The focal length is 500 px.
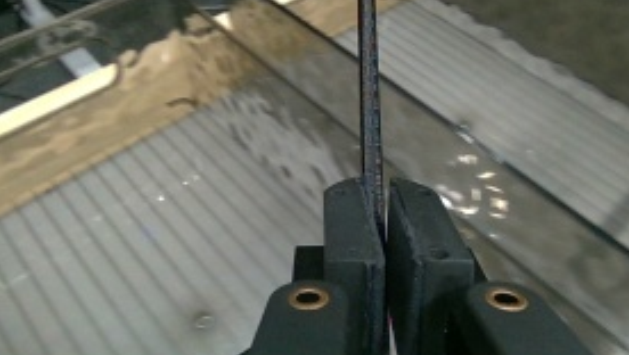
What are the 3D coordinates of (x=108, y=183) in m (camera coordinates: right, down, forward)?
(-0.109, 0.003, 0.265)

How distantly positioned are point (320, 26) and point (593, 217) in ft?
0.685

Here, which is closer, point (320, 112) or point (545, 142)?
point (320, 112)

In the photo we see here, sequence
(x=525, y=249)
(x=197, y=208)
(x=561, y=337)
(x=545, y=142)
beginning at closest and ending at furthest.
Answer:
(x=561, y=337) → (x=525, y=249) → (x=197, y=208) → (x=545, y=142)

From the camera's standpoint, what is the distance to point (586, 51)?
29.9cm

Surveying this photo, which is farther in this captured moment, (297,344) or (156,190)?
(156,190)

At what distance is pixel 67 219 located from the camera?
9.89 inches

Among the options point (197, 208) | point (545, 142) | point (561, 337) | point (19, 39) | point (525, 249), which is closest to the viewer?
point (561, 337)

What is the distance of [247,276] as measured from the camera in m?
0.232

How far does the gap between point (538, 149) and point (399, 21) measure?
138mm

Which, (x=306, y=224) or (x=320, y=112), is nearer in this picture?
(x=320, y=112)

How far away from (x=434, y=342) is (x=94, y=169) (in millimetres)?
239

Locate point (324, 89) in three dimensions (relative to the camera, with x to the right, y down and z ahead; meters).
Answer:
(0.005, -0.042, 0.242)

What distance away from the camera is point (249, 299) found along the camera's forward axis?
226 mm

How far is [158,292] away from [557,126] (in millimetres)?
243

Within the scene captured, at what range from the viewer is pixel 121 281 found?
23.1 centimetres

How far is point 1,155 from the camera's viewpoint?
0.251 meters

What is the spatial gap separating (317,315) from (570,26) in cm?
30.1

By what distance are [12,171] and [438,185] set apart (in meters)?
0.212

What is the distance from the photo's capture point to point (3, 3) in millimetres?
1531

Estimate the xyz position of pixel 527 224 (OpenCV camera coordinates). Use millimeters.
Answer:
(80, 18, 183)

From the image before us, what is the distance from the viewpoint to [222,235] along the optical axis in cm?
24.6

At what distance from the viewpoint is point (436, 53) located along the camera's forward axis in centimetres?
33.4
